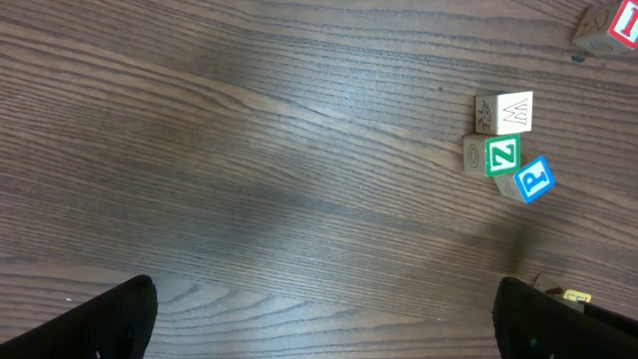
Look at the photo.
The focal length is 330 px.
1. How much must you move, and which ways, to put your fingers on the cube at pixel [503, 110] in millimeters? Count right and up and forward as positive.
139, 13, 171
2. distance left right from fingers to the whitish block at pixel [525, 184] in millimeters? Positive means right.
166
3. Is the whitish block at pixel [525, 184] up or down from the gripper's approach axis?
down
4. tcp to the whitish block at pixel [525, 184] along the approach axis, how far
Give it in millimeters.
161
